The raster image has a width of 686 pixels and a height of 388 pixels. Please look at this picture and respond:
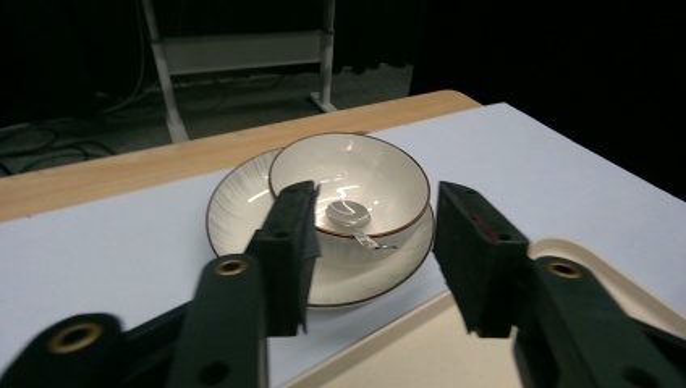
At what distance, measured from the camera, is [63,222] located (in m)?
0.289

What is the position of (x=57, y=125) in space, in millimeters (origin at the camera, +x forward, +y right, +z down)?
(1545, -1269, -307)

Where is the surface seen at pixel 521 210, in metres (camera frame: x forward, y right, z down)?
(0.353, 0.180, 0.017)

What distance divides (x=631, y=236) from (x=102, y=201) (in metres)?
0.499

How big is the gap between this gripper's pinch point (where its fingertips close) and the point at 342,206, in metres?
0.164

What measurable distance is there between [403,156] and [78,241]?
0.874 feet

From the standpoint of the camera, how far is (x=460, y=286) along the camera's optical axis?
0.284 feet

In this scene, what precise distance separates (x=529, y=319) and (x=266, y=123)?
1742 millimetres

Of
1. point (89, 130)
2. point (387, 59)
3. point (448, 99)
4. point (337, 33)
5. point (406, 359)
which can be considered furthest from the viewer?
point (387, 59)

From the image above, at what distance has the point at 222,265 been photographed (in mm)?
70

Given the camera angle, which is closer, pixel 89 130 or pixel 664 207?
pixel 664 207

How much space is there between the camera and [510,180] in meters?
0.392

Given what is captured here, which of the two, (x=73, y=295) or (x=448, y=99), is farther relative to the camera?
(x=448, y=99)

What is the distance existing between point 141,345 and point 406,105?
537 mm

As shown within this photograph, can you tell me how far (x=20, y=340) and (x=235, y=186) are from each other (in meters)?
0.169

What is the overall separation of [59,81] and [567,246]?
164.5cm

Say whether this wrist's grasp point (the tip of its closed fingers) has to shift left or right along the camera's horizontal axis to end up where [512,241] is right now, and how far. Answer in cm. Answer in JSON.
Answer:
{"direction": "right", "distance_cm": 2.5}

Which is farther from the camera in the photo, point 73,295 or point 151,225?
point 151,225

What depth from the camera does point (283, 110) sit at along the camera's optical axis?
6.003 feet

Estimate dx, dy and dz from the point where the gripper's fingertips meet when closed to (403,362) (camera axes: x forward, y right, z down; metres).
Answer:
(0.110, 0.029, 0.100)

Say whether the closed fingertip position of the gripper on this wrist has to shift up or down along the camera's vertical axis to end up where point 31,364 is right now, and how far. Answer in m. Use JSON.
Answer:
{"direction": "down", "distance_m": 0.017}

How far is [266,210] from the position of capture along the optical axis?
31.0 centimetres

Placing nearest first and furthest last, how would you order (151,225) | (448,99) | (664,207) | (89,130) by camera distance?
(151,225) < (664,207) < (448,99) < (89,130)

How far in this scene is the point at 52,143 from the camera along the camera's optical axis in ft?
4.768

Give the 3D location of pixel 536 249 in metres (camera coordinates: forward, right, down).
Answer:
(0.300, 0.166, 0.048)

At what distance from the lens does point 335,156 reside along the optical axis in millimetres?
293

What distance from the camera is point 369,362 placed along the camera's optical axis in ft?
0.726
